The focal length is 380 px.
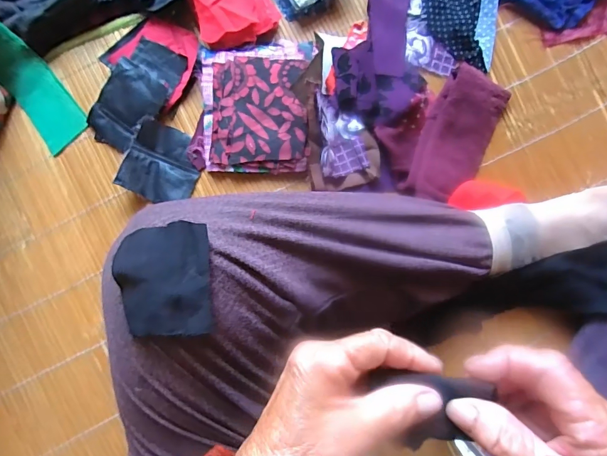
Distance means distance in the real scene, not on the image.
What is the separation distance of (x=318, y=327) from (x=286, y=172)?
16.7cm

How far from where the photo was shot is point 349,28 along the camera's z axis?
1.312 feet

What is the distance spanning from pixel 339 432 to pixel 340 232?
0.141 metres

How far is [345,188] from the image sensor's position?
388mm

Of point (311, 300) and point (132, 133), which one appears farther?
point (132, 133)

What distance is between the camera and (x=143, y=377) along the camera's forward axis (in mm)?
242

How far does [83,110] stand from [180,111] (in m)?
0.096

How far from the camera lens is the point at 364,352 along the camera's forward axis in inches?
7.51

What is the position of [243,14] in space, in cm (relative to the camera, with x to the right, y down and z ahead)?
(-5.7, -20.7, 37.8)

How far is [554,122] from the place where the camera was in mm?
399

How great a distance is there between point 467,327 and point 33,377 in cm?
43.8

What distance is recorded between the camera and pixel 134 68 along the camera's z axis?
386 mm

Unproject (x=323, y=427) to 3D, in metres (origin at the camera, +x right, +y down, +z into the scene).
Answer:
(0.010, 0.095, 0.176)

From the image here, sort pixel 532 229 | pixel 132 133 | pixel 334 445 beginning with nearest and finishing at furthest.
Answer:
pixel 334 445 < pixel 532 229 < pixel 132 133

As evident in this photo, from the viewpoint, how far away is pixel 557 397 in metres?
0.164

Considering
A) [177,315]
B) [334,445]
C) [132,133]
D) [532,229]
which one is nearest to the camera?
[334,445]

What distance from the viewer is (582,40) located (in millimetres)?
399

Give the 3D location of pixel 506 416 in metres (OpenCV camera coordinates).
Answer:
(0.101, 0.094, 0.178)

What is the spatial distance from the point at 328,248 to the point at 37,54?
36.1 cm

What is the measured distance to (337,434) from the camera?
176 mm

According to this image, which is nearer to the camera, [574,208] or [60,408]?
[574,208]

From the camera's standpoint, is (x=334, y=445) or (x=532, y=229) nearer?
(x=334, y=445)

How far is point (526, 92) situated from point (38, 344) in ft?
1.879
